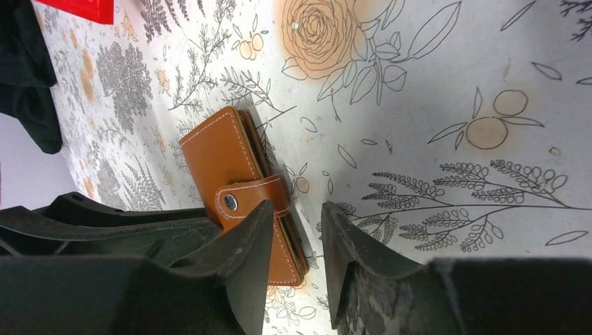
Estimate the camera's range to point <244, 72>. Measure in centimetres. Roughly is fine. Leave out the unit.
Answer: 16
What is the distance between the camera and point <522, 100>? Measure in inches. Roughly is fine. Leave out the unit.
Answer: 3
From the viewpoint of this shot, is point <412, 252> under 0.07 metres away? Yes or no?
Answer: no
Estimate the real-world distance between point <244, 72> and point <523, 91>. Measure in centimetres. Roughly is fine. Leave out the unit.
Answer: 13
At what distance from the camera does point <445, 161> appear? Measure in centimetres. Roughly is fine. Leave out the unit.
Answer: 11
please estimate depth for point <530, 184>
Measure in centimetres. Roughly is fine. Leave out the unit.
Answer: 9
